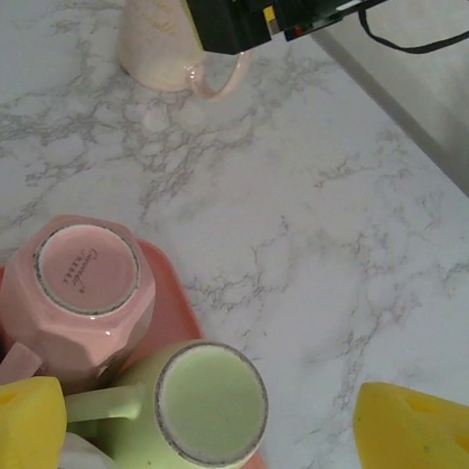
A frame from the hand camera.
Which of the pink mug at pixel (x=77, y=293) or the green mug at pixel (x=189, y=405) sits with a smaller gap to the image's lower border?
the green mug

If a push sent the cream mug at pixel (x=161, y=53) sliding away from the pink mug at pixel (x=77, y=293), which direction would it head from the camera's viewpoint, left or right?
right

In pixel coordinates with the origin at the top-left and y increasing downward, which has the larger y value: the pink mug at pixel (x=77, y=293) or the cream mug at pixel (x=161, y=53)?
the pink mug

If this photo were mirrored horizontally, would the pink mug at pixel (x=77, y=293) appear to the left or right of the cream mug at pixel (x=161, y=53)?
right

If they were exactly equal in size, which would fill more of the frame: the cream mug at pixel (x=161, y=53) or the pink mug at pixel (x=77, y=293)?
the pink mug

